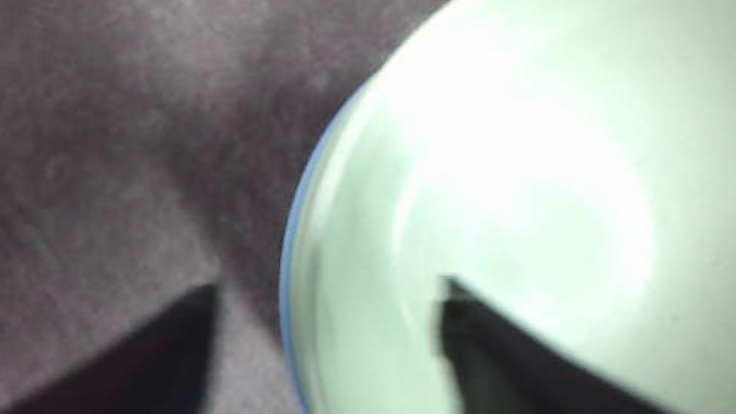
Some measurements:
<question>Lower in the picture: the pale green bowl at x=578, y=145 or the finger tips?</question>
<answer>The finger tips</answer>
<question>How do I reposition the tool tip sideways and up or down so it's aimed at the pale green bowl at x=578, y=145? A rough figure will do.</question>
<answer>Right by 8 cm and up by 0 cm</answer>
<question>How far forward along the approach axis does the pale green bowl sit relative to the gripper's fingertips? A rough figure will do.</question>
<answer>8 cm</answer>
